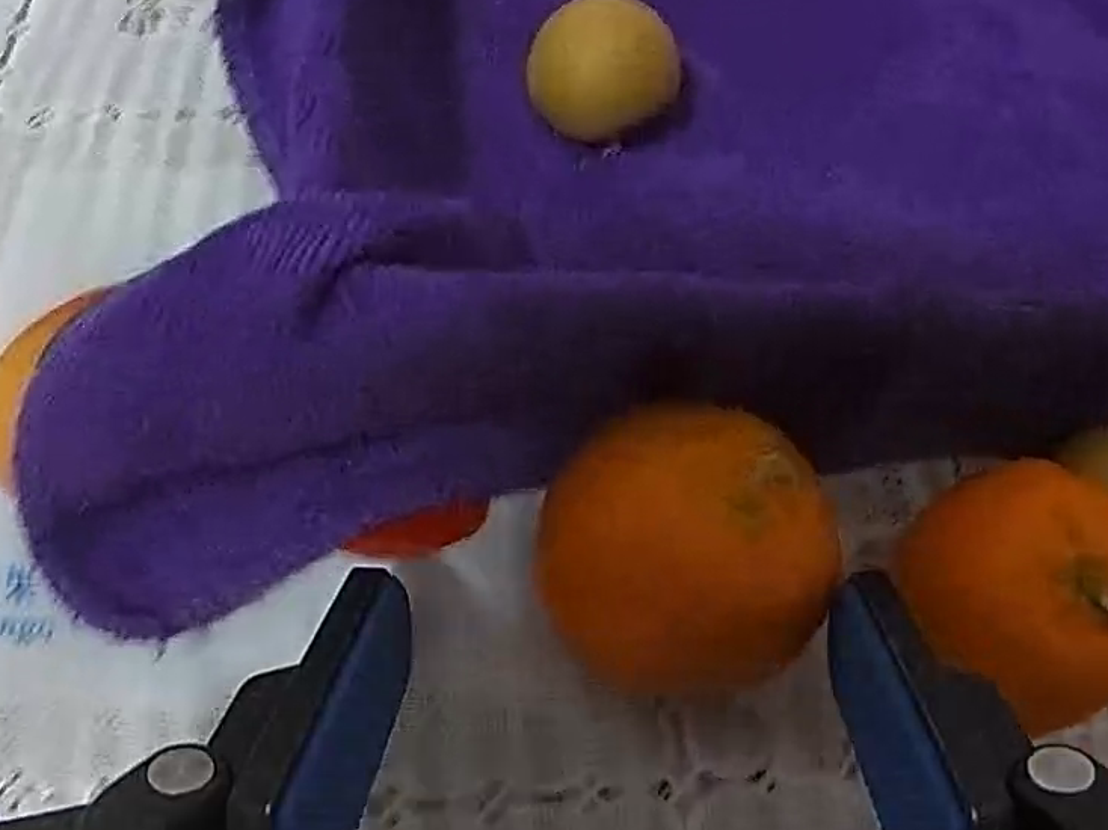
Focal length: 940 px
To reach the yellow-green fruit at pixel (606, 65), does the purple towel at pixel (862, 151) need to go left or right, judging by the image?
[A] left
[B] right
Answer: A
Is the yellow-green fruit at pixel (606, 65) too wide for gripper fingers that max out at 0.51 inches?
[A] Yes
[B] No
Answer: A
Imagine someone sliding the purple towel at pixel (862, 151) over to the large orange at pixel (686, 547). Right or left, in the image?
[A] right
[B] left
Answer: B
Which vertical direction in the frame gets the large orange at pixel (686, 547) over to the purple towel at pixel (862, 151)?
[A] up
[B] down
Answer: A
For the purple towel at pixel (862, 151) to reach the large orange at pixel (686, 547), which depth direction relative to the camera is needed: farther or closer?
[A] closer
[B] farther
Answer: A
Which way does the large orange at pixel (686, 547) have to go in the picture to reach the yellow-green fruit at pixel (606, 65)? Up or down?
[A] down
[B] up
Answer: B
